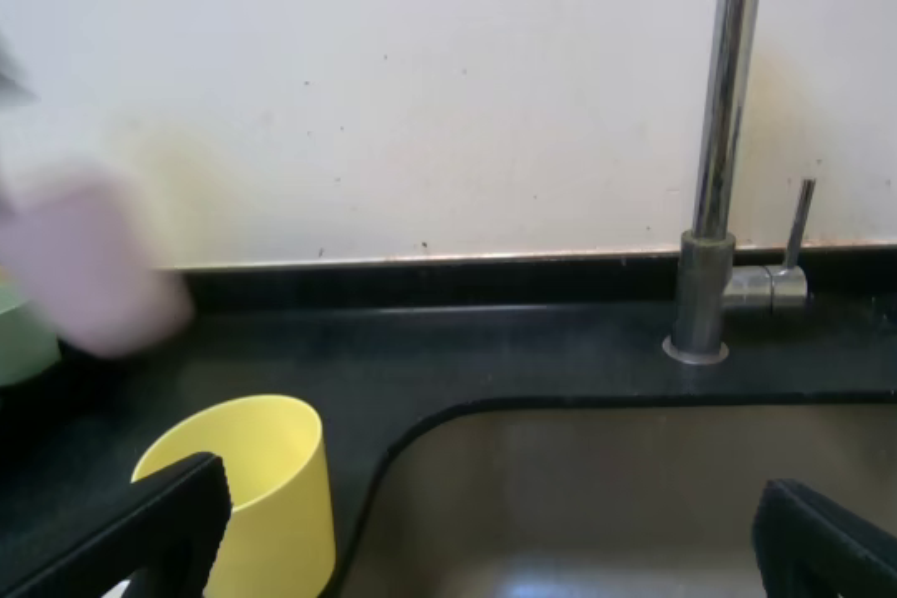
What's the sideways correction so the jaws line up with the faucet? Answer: Right by 15.5 centimetres
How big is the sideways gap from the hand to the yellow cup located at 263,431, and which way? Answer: Left by 11.3 centimetres
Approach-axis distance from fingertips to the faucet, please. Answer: 27.8 centimetres
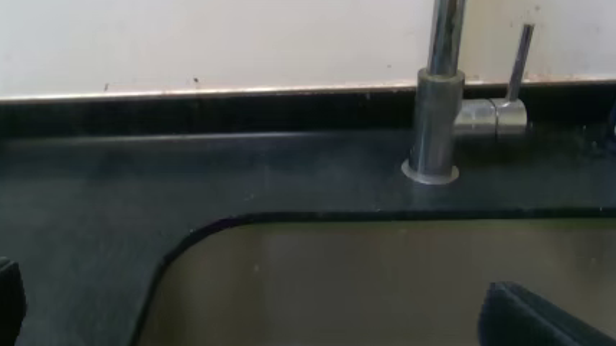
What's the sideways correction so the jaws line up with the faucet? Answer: Right by 15.6 centimetres
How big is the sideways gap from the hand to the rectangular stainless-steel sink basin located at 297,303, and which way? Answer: Right by 3.4 centimetres
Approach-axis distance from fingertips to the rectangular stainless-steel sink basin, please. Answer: 20.2 centimetres
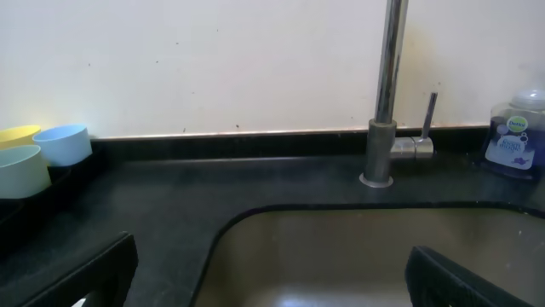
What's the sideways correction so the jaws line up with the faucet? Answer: Right by 15.9 centimetres
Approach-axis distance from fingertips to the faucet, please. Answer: 27.9 centimetres
